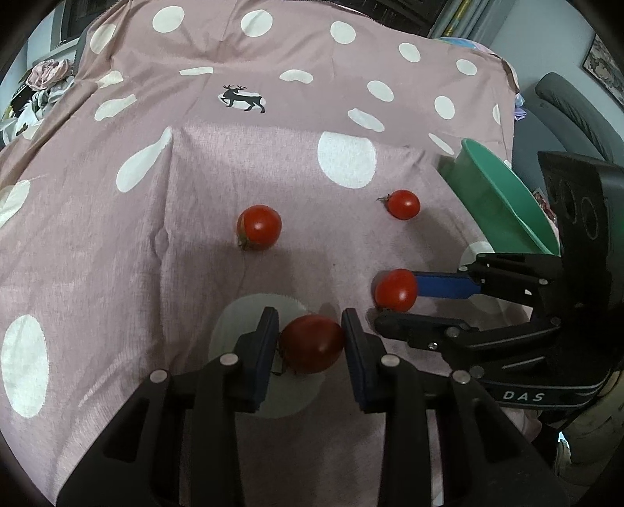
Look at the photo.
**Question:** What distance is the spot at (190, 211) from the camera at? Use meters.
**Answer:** Roughly 0.13 meters from the viewpoint.

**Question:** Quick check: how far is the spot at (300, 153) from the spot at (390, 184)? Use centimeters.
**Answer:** Close to 10 centimeters.

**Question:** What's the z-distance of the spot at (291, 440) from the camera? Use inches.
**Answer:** Somewhere near 4 inches.

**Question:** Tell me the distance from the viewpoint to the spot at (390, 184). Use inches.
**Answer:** I'd say 9 inches.

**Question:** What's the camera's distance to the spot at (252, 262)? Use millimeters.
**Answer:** Roughly 145 millimeters.

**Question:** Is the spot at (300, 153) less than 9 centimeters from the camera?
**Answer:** No

